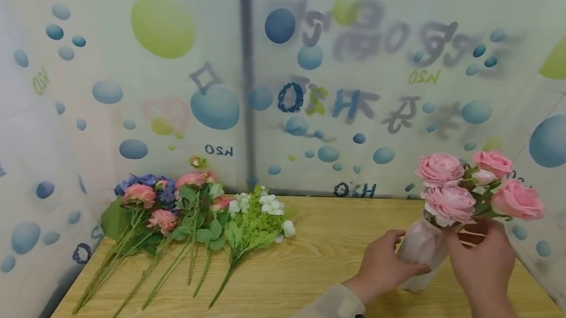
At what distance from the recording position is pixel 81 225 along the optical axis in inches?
23.52

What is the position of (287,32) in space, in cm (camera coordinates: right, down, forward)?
(0.9, -29.0, 58.1)

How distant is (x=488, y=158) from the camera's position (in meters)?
0.435

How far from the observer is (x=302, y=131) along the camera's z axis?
2.425 ft

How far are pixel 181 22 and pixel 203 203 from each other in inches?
17.70

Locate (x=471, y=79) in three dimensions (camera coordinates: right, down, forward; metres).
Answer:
(0.416, -0.196, 0.629)

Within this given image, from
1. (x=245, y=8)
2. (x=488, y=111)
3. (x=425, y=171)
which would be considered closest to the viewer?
(x=425, y=171)

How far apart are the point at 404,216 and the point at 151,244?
2.141 feet

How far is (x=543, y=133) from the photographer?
0.629m

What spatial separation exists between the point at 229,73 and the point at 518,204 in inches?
22.24

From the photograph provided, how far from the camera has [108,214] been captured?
0.709 m

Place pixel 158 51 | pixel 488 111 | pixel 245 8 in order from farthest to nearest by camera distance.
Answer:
pixel 488 111, pixel 158 51, pixel 245 8

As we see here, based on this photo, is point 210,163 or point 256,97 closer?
point 256,97

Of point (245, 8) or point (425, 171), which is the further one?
point (245, 8)

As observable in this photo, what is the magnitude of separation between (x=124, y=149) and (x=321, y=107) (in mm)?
512

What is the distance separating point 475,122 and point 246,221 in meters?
0.603

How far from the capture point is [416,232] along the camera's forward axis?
53.3 centimetres

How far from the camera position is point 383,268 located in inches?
19.90

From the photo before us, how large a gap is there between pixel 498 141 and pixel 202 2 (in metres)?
0.761

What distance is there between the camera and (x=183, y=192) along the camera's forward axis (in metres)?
0.702

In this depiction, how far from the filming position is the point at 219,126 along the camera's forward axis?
71.3 centimetres

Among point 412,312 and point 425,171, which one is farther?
point 412,312

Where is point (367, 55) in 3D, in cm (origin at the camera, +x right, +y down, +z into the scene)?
(18.2, -24.8, 61.0)
